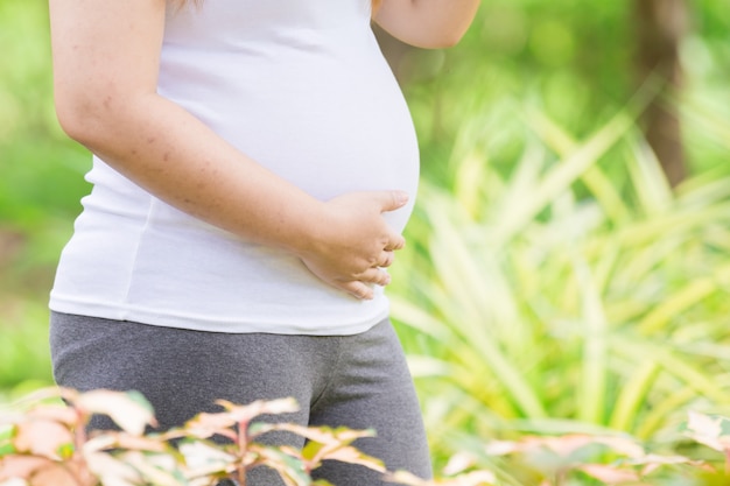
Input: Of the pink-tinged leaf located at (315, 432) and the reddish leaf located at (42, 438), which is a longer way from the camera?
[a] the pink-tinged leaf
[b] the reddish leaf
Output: a
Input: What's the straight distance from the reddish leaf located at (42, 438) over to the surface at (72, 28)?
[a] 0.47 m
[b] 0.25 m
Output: a
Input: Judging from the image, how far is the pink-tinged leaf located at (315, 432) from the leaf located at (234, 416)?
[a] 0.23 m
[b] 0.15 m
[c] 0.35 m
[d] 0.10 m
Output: d
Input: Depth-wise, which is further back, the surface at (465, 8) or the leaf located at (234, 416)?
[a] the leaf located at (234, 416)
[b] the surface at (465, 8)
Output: b
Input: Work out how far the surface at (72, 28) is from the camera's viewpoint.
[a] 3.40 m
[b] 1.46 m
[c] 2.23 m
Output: b
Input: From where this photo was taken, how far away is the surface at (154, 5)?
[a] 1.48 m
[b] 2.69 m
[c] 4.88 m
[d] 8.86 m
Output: a
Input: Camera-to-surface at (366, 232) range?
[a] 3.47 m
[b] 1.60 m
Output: b
